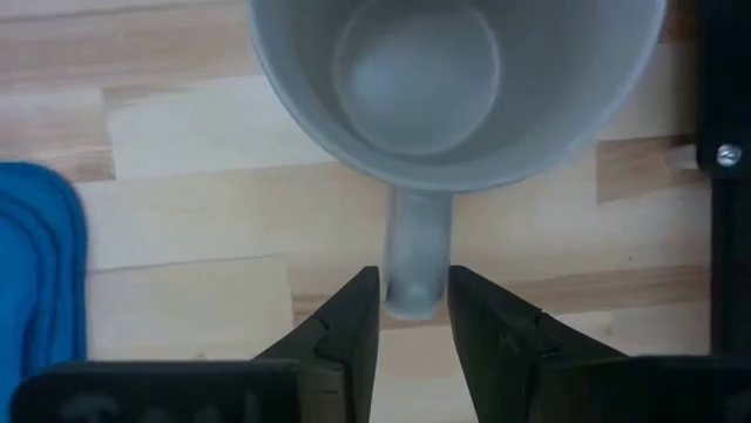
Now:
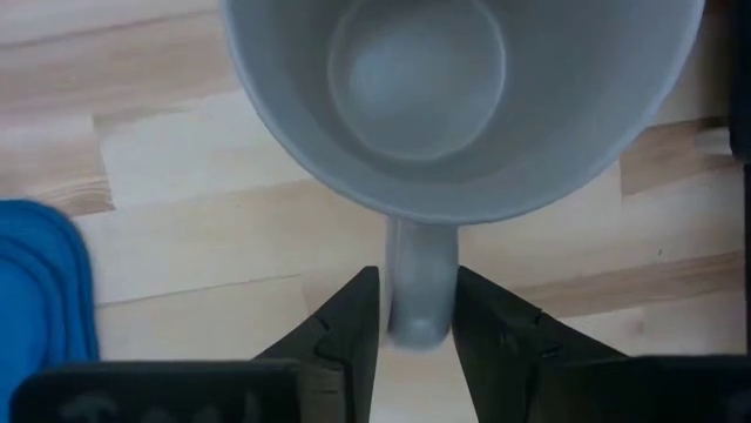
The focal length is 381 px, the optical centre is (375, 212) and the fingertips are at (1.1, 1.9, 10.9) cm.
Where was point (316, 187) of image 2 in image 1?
[309, 172]
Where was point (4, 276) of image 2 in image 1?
[4, 234]
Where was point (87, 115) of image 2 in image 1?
[95, 89]
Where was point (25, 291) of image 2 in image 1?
[21, 250]
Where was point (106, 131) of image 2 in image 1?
[114, 104]
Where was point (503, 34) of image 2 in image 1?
[497, 40]
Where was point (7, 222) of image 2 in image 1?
[11, 182]
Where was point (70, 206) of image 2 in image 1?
[73, 172]
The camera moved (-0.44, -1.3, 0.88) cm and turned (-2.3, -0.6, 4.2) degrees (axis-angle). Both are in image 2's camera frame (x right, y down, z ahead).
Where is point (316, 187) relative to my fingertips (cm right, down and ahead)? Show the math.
In image 1: (309, 172)
Lens distortion: small
Without the rotation = (309, 172) rotated by (2.3, 0.6, -4.2) degrees = (309, 161)
Disparity in y = 161 - 187 = -26 px
Pixels from centre = 161 - 212 = -51 px
Depth = (focal length * move down - pixels from centre * move ahead) / disparity = (381 * (-1.3) - (-51) * 0.88) / (-26) = (-495.3 - (-44.88)) / (-26) = -450.42 / (-26) = 17.3 cm
Right of the camera = (x - centre x) * depth / focal length = (316 - 375) * 17.3 / 381 = -2.7 cm
Down from the camera = (y - centre y) * depth / focal length = (187 - 212) * 17.3 / 381 = -1.1 cm
From the fingertips = (right, down, depth) - fingertips = (-2.7, -1.1, 17.3) - (1.1, 1.9, 10.9) = (-3.8, -3.0, 6.4) cm
If I closed now, would that point be between the fingertips? no
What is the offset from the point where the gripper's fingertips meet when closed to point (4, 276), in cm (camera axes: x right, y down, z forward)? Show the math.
In image 1: (4, 234)
Lens distortion: small
Without the rotation = (4, 234) rotated by (2.3, 0.6, -4.2) degrees = (15, 245)
Disparity in y = 245 - 276 = -31 px
Pixels from centre = 245 - 212 = 33 px
Depth = (focal length * move down - pixels from centre * move ahead) / disparity = (381 * (-1.3) - 33 * 0.88) / (-31) = (-495.3 - 29.04) / (-31) = -524.34 / (-31) = 16.9 cm
Right of the camera: about -16.7 cm
Down from the camera: about 2.9 cm
From the fingertips = (right, down, depth) - fingertips = (-16.7, 2.9, 16.9) - (1.1, 1.9, 10.9) = (-17.8, 1.0, 6.0) cm
If I closed now, would that point be between the fingertips? no
